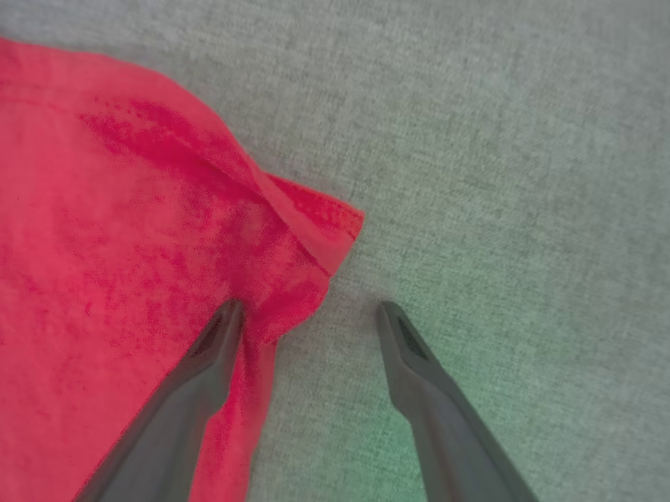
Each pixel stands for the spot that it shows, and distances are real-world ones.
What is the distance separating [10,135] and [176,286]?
77 millimetres

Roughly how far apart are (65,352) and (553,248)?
0.565ft

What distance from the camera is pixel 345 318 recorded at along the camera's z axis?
4.71 inches

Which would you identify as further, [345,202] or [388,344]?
[345,202]

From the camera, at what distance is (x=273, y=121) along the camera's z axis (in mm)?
118

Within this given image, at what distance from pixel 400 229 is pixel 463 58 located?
0.190 feet

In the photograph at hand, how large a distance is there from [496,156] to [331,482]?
12.8 centimetres

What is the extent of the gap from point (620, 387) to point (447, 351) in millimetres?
58

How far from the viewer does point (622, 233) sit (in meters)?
0.119

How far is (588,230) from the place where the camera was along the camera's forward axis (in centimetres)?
11.9

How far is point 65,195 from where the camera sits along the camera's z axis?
0.114m

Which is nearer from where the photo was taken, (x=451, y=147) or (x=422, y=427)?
(x=422, y=427)

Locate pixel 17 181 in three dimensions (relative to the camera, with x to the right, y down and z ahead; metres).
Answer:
(-0.114, -0.025, 0.114)

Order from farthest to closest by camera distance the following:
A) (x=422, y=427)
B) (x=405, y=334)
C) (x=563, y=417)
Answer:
(x=563, y=417) → (x=405, y=334) → (x=422, y=427)

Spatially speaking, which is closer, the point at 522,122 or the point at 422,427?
the point at 422,427

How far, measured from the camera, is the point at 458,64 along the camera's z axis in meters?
0.118

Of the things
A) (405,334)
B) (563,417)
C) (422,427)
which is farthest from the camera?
(563,417)

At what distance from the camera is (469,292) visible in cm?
12.0

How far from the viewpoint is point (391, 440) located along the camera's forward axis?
120 mm

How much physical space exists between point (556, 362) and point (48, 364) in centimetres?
17.7

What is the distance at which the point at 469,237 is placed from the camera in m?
0.119

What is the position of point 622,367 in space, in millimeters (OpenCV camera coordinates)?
(96, 39, 118)

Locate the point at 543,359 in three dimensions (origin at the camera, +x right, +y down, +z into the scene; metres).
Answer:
(0.071, 0.037, 0.120)
